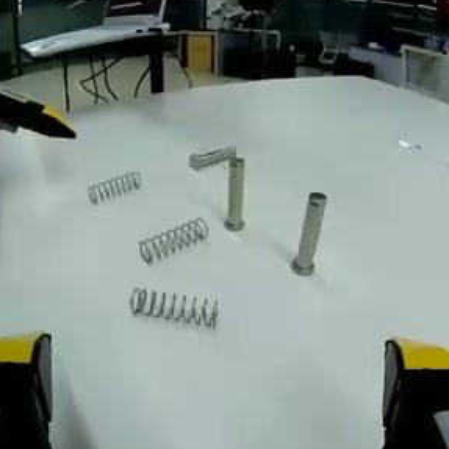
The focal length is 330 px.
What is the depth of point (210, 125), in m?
0.494
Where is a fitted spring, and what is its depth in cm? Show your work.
Position in the image: (121, 185)
Edges: (90, 195), (140, 178)
Apparent span = √((140 - 90)² + (195 - 178)²) = 53 px
Real span ≈ 5.5 cm
Distance from the camera = focal length × real span / apparent span = 330 × 5.5 / 53 = 34.2 cm
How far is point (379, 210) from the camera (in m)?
0.292
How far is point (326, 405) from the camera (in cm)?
13.4
